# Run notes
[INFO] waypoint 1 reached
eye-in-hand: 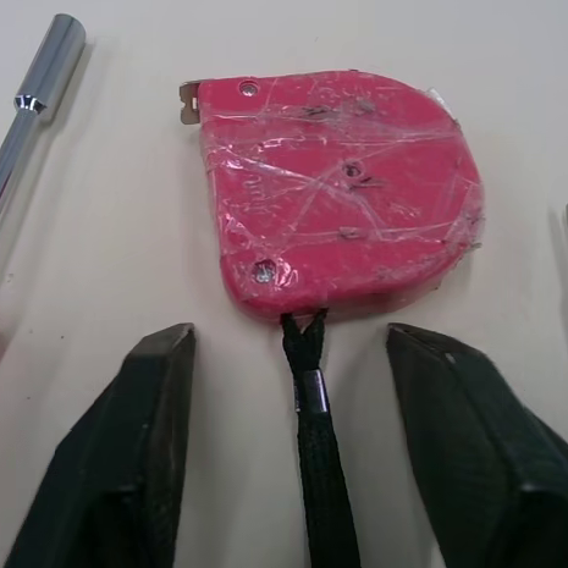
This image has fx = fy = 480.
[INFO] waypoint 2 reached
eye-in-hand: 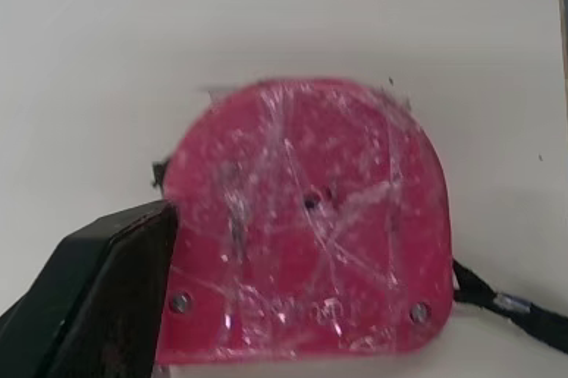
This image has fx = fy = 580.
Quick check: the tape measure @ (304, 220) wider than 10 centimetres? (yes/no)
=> no
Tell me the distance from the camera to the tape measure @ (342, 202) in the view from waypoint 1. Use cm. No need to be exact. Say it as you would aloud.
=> ten centimetres
